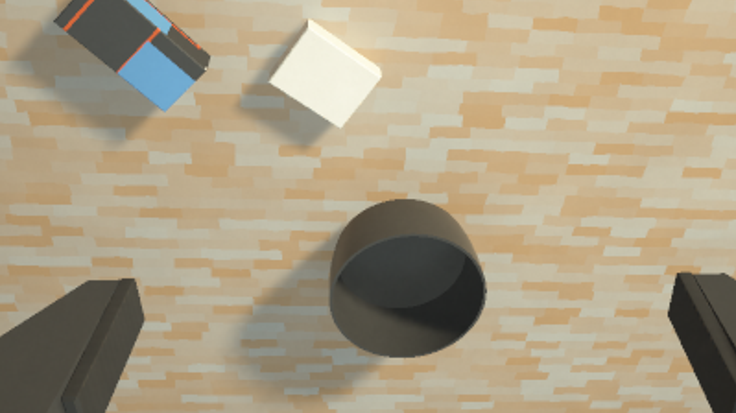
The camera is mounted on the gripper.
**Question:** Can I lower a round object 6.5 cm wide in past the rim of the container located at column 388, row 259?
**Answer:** Yes.

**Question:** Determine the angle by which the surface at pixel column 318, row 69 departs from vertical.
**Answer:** 90°.

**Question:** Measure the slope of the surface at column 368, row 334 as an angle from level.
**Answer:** 88°.

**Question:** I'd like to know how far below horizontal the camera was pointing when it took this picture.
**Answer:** 58°.

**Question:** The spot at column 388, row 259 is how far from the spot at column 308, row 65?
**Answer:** 16.0 cm.

